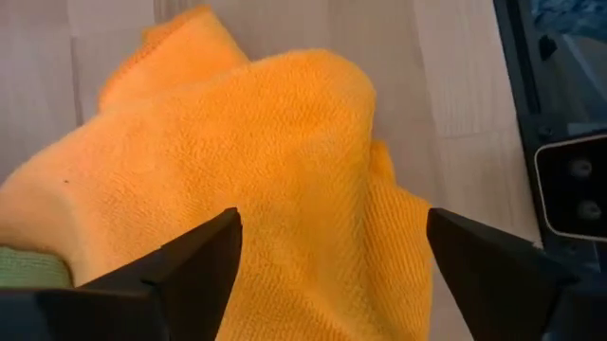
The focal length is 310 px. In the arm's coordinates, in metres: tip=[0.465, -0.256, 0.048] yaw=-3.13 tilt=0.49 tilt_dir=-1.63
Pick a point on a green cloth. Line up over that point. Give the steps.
Green cloth: at (30, 269)
Spot straight below the gripper: (334, 227)
Error right in the image ~ -0.127 m
Error up in the image ~ -0.019 m
Image right, in the arm's axes = (cos(yaw), sin(yaw)) = (cos(-3.13), sin(-3.13)) = (-1.000, -0.012)
Image up, in the arm's axes = (-sin(yaw), cos(yaw)) = (0.012, -1.000)
Move = error right * image right + error up * image up = -0.127 * (-1.000, -0.012) + (-0.019) * (0.012, -1.000) = (0.127, 0.021) m
New position = tip + move = (0.465, -0.256) + (0.127, 0.021) = (0.592, -0.235) m
Distance to move = sqrt(0.127**2 + 0.021**2) = 0.129 m
Lined up already (within 0.02 m)? 0.129 >= 0.02, so no
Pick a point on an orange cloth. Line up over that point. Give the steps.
Orange cloth: at (222, 132)
Spot straight below the gripper: (334, 227)
Error right in the image ~ -0.043 m
Error up in the image ~ 0.036 m
Image right, in the arm's axes = (cos(yaw), sin(yaw)) = (cos(-3.13), sin(-3.13)) = (-1.000, -0.012)
Image up, in the arm's axes = (-sin(yaw), cos(yaw)) = (0.012, -1.000)
Move = error right * image right + error up * image up = -0.043 * (-1.000, -0.012) + 0.036 * (0.012, -1.000) = (0.043, -0.035) m
New position = tip + move = (0.465, -0.256) + (0.043, -0.035) = (0.508, -0.291) m
Distance to move = sqrt(0.043**2 + (-0.035)**2) = 0.055 m
Lined up already (within 0.02 m)? 0.055 >= 0.02, so no
